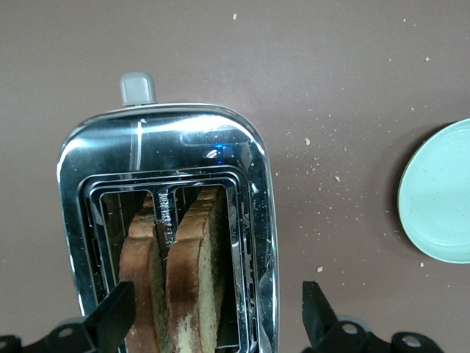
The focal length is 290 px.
[request] Once the photo is flipped left to right, which side of the frame holds the blue plate at column 435, row 185, right or left?
A: right
B: left
[reply] B
[request] If y increases upward from the bottom of the image, is the y of the toaster at column 162, row 151 minus the y of the slice at column 198, row 255 negative or positive?
A: positive
B: negative
[reply] A
